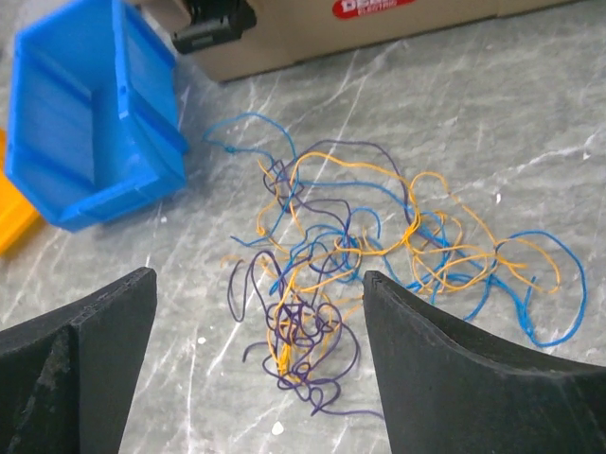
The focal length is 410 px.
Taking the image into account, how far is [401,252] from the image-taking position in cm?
35.9

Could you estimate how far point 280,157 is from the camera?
427 mm

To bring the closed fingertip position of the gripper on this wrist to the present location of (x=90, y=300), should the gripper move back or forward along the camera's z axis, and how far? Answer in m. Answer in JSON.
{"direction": "back", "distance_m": 0.045}

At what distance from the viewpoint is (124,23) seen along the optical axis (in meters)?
0.408

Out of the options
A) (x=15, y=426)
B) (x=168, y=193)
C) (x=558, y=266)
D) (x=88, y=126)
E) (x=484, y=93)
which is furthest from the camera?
(x=88, y=126)

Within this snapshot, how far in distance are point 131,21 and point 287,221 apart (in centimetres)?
28.2

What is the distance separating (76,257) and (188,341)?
0.630 feet

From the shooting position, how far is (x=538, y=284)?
0.321m

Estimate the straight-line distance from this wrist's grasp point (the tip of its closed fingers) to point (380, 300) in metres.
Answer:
0.046

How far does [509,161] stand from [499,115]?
0.148ft

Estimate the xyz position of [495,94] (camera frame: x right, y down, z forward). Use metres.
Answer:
(0.172, -0.119, 0.379)

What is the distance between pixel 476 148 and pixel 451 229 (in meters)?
0.077

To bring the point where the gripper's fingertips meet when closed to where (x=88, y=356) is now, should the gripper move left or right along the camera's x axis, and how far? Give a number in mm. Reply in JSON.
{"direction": "left", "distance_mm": 33}

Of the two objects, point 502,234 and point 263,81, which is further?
point 263,81

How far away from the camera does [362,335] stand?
0.347 meters

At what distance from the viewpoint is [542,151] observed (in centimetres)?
35.2

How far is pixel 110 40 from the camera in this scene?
0.489 m

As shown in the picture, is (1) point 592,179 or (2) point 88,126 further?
(2) point 88,126

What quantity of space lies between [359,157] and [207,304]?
205 mm

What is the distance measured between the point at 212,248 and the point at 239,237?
0.031m

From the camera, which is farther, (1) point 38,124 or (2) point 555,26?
(1) point 38,124

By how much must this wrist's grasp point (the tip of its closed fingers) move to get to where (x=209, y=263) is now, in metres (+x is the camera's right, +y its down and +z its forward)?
(-0.079, 0.019, 0.264)

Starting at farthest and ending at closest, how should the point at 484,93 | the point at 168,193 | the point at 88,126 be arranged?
the point at 88,126 > the point at 168,193 > the point at 484,93

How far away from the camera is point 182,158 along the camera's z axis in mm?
467

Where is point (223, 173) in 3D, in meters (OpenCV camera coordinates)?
(-0.086, -0.058, 0.442)

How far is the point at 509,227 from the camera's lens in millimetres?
340

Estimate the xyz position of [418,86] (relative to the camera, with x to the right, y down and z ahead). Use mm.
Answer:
(111, -136, 405)
